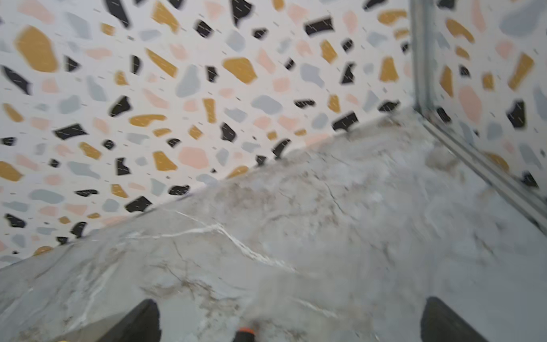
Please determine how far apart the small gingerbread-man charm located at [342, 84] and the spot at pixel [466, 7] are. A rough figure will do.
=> Not found.
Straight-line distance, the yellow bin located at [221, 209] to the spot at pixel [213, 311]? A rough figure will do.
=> Not in the image.
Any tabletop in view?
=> Yes.
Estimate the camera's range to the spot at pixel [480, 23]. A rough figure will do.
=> 14 inches.
